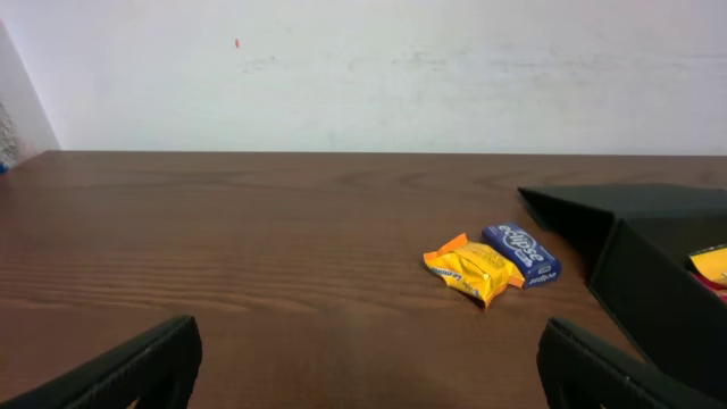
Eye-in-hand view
side offset from the jaws to the blue wrapper at (508,239) (centimetres; count right as positive) = +14
the yellow packet at (473,268) forward offset from the gripper tips along the gripper's pointing direction (centimetres) = 20
end effector advance needed to reach the blue wrapper at (508,239) (centimetres) = 24
the yellow packet at (473,268) left-right offset from the gripper axis (centimetres; use signs: + is right) = +10
